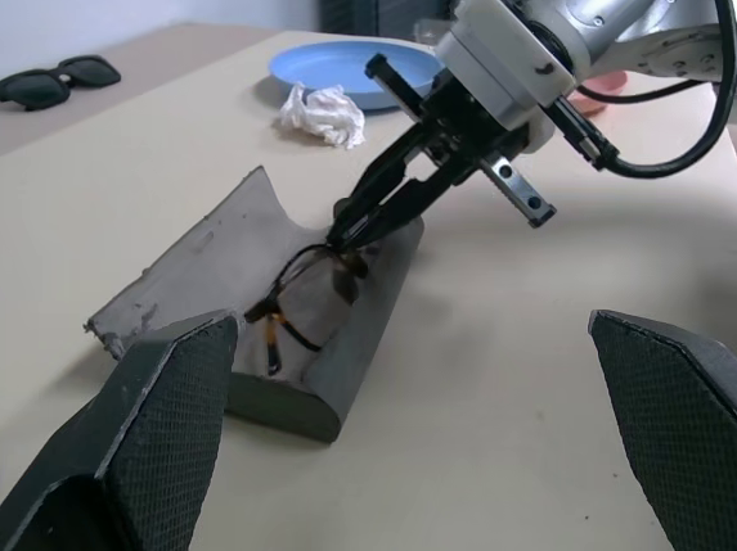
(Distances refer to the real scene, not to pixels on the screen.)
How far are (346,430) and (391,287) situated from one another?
85 mm

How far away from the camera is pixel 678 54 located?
0.25 m

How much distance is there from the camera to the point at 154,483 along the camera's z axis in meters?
0.07

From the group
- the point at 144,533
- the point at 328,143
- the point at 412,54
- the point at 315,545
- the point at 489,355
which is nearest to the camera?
the point at 144,533

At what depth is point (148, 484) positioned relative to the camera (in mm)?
64

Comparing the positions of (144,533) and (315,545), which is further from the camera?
(315,545)

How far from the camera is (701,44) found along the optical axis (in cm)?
23.9

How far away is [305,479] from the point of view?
0.19 m

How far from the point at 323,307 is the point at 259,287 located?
0.04 metres

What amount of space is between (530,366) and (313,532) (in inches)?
4.91

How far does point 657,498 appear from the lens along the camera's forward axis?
7.9 centimetres

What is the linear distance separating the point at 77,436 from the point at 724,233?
0.39 m

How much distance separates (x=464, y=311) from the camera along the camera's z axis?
0.27 meters

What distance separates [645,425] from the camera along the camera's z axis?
0.272 ft

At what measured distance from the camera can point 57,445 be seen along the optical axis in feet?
0.20

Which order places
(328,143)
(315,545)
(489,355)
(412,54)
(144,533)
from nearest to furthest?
(144,533) → (315,545) → (489,355) → (328,143) → (412,54)

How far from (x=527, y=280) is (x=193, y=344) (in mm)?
243

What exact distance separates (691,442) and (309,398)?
0.470ft

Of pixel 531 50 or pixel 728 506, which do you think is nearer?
pixel 728 506

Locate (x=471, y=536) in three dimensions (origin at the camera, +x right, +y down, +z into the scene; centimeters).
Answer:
(3.6, 9.1, 17.5)

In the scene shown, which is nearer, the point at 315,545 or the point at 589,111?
the point at 315,545

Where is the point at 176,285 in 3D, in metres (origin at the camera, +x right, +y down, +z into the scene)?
(-0.093, 0.005, 0.247)

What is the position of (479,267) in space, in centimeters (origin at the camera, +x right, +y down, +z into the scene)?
(6.6, -0.5, 30.2)
